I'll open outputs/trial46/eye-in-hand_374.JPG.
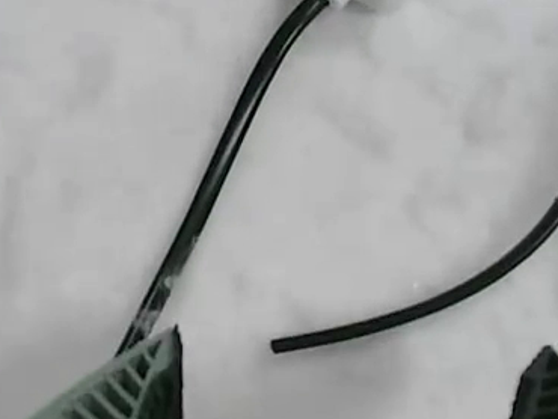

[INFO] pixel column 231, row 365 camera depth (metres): 0.14
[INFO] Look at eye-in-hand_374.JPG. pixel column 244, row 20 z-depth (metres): 0.16
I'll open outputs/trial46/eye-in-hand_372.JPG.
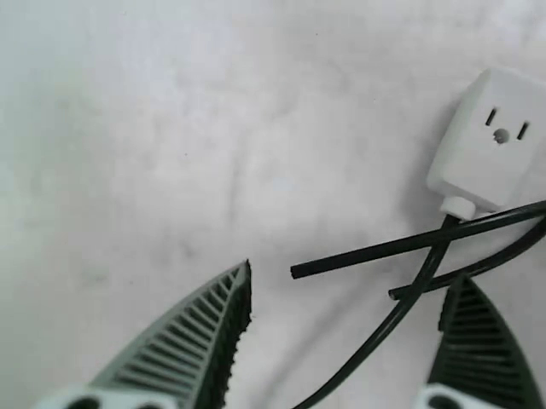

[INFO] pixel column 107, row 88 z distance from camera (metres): 0.16
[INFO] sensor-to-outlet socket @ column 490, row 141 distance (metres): 0.13
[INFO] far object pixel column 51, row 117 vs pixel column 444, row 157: pixel column 51, row 117
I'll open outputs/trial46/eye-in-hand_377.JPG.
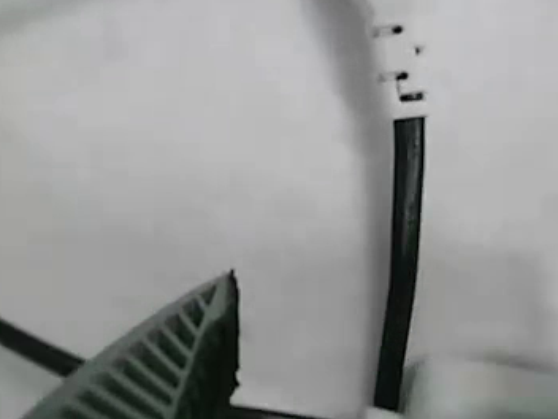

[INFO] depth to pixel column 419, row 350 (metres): 0.13
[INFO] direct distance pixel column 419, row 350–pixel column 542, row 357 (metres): 0.02
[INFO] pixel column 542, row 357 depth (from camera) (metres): 0.13
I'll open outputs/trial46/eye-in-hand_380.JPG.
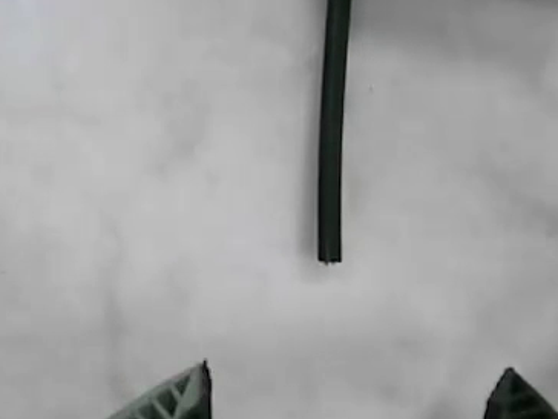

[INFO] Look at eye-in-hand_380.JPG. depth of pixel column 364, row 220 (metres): 0.13
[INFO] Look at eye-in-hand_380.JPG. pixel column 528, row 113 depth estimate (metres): 0.13
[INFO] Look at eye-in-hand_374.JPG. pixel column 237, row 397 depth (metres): 0.14
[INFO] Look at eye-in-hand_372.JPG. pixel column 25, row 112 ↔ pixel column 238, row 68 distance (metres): 0.09
